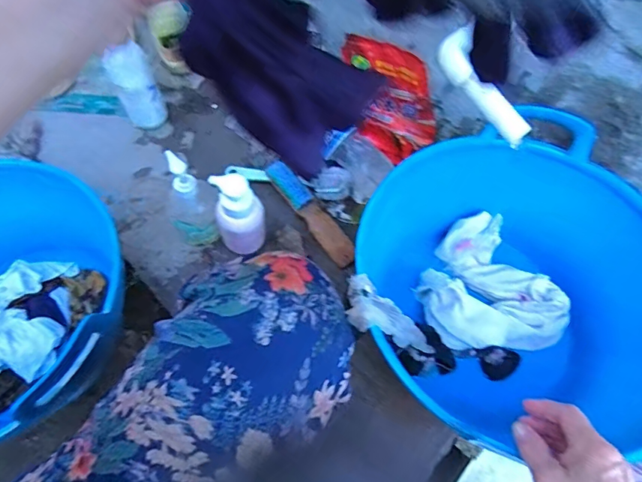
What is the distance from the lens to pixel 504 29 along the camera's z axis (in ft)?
0.725

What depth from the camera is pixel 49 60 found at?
18.0 centimetres

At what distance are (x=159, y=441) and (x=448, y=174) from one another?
502 millimetres

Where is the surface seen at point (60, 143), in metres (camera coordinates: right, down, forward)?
(-0.472, -0.177, 0.790)

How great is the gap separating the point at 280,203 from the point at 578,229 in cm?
44.7

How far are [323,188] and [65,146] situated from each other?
47.9 centimetres

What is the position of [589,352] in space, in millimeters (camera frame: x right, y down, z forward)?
(357, 148, 586)

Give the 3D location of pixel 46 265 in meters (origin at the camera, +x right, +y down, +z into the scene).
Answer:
(-0.449, 0.040, 0.715)

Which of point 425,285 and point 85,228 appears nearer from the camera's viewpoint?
point 425,285

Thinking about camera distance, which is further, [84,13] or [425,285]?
[425,285]

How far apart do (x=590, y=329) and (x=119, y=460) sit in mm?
592

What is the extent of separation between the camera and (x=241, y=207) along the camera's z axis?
0.592m

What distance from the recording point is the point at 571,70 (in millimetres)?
543

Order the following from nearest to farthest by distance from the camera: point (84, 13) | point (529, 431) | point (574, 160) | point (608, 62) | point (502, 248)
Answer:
point (84, 13)
point (529, 431)
point (608, 62)
point (574, 160)
point (502, 248)

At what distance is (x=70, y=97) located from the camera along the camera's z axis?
2.652ft

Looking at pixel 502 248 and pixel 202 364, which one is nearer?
pixel 202 364

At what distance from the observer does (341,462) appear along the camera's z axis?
0.588 metres

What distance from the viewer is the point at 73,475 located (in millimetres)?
283

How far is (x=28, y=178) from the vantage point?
667 mm

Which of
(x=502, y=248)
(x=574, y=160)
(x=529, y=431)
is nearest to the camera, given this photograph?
(x=529, y=431)

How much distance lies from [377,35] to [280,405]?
2.121 feet

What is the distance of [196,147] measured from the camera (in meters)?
0.797

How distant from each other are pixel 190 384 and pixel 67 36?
19.0 centimetres
